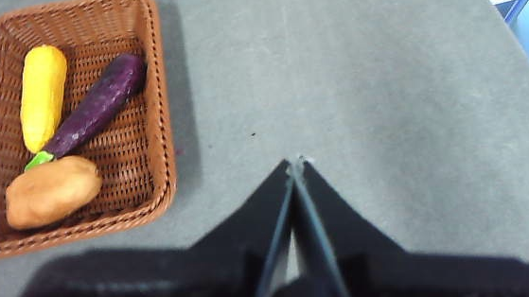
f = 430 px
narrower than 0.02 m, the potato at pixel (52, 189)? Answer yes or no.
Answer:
No.
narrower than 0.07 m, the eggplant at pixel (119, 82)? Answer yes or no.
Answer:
Yes.
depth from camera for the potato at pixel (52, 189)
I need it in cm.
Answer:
About 39.5 cm.
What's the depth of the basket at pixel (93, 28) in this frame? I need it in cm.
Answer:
About 53.4 cm.
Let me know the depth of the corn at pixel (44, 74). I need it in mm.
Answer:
About 475 mm.
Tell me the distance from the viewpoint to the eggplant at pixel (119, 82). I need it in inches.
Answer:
About 18.8 in.
